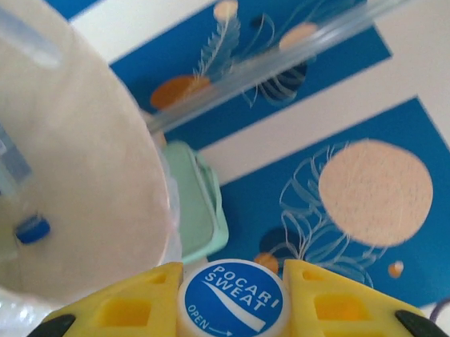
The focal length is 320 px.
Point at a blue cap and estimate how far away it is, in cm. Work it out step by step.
Pixel: (34, 228)
Edges: (25, 219), (39, 239)
Size in the image = sqrt((39 - 25)**2 + (239 - 219)**2) = 24 px
Physical size ~ 2.8 cm
Depth = focal length * physical size / size in the image = 320 * 2.8 / 24 = 37.3 cm
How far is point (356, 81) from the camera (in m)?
0.76
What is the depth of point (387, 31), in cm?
75.9
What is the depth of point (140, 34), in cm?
58.6
